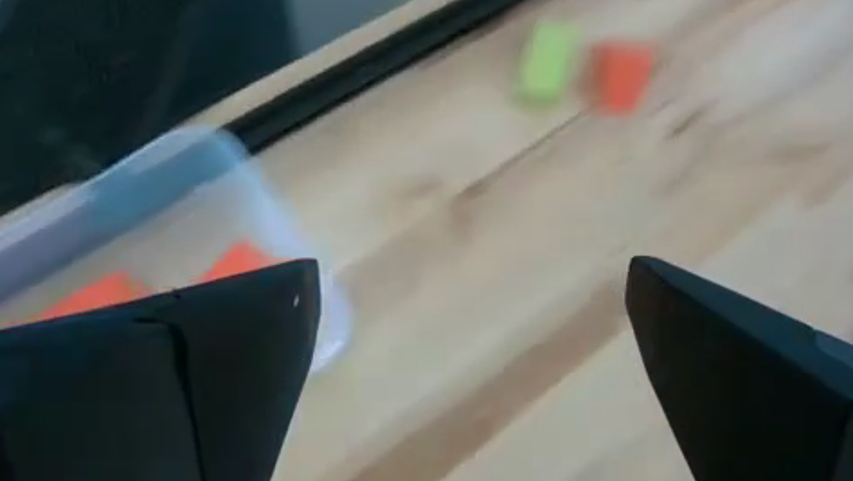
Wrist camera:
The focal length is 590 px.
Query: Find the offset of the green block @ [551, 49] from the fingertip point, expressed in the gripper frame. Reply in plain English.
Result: The move that takes the tool tip to the green block @ [551, 49], in its own frame, is 80 mm to the right, 4 mm up and 328 mm forward.
